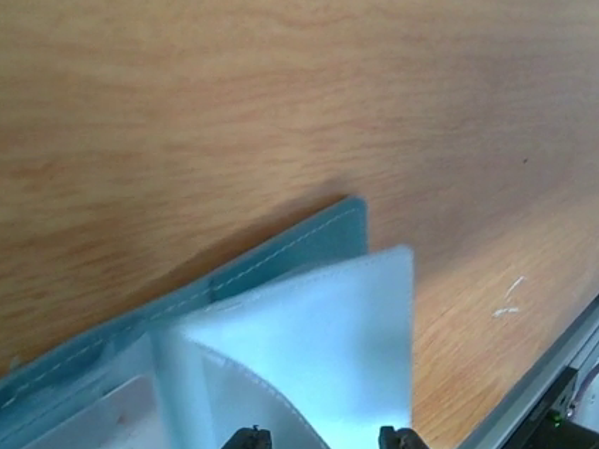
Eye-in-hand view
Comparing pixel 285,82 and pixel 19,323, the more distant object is pixel 285,82.
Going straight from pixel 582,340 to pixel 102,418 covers 20.7 inches.
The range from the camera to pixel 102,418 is 3.8 inches.
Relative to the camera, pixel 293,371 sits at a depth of 5.1 inches.
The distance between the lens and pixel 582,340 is 20.3 inches.
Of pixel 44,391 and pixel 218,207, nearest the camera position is pixel 44,391.
